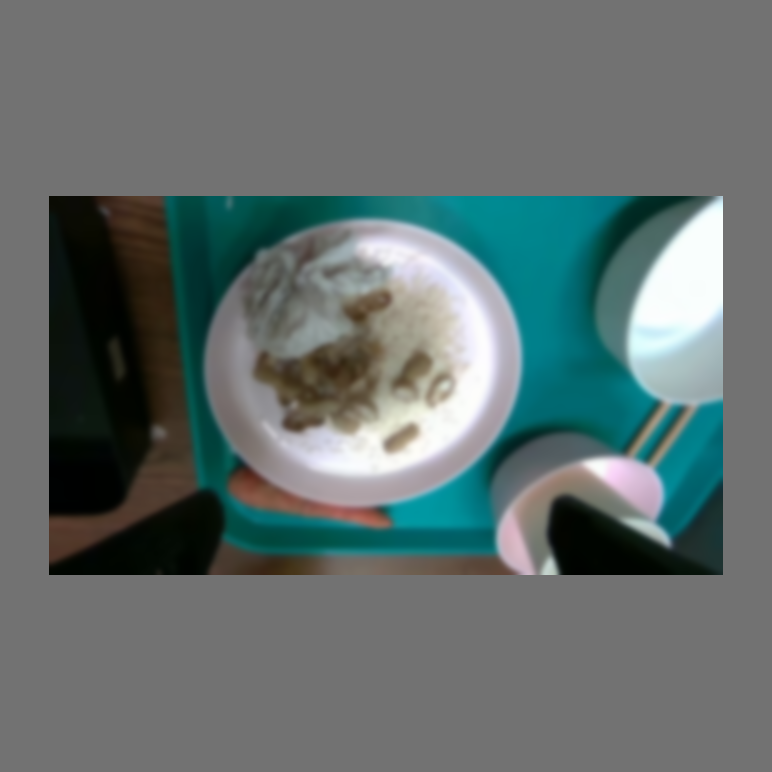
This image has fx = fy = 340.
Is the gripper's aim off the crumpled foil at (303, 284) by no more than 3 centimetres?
No.
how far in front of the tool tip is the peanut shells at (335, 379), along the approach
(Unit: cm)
9.9
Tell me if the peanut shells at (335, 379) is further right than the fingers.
No.
